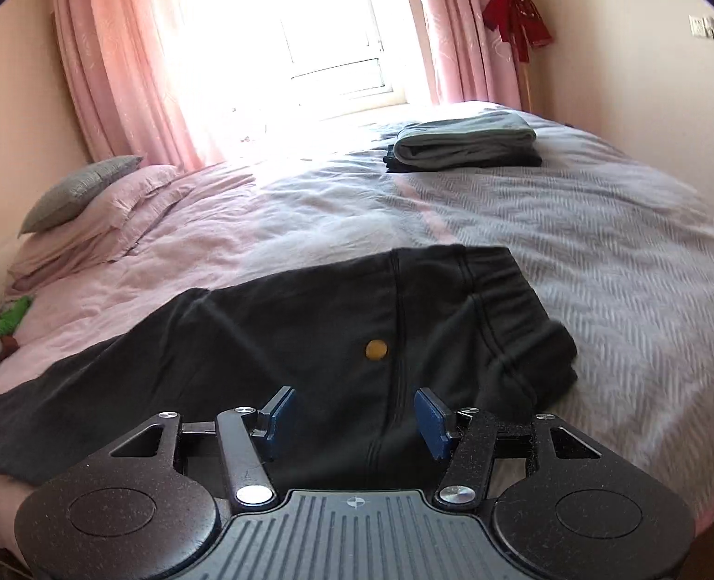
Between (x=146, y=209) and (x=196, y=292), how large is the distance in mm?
779

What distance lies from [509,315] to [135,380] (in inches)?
13.07

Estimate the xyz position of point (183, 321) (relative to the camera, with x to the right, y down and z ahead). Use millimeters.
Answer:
(-175, 31, 314)

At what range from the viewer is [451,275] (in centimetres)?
26.1

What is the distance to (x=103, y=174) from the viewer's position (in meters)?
0.876

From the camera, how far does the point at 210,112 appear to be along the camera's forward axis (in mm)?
1852

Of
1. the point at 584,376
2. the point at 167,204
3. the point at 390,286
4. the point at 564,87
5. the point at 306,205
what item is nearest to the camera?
the point at 584,376

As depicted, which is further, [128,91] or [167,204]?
[128,91]

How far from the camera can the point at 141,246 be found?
2.653 ft

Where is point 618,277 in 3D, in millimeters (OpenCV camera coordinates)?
(248, -15, 255)

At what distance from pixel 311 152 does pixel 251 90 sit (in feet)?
5.892

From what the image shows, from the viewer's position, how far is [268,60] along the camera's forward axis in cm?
216.3

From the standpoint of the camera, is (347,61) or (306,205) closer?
(306,205)

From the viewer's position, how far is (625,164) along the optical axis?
47.1 centimetres

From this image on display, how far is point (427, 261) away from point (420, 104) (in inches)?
94.70

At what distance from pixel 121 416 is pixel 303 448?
0.193 metres

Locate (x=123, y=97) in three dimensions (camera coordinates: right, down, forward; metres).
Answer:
(-1.460, -1.247, 1.542)

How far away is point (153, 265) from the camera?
2.010 feet

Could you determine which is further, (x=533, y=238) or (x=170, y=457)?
(x=533, y=238)

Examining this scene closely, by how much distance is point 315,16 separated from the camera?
2.009 meters

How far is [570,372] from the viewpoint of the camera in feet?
0.600

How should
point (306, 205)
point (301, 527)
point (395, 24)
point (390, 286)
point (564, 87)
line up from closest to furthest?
point (301, 527) < point (390, 286) < point (306, 205) < point (564, 87) < point (395, 24)

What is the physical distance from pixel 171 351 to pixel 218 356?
6.7 cm
